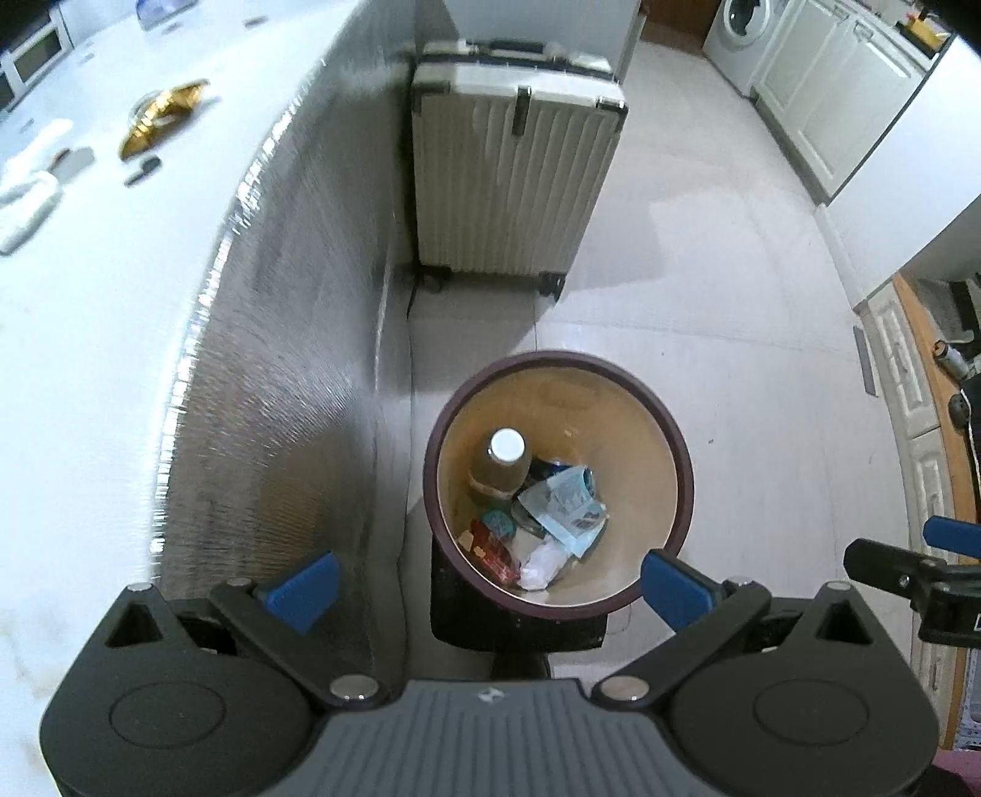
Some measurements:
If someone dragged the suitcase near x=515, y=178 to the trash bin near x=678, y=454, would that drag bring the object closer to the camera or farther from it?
closer

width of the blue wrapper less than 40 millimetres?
no

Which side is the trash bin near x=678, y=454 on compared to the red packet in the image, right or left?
right

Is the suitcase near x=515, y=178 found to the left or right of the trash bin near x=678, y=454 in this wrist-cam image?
left

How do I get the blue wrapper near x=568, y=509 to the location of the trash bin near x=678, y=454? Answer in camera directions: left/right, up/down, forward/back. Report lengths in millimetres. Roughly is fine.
right: 83 millimetres / up: 69 millimetres / back: 140 millimetres

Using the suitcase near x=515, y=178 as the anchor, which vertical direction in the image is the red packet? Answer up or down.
down

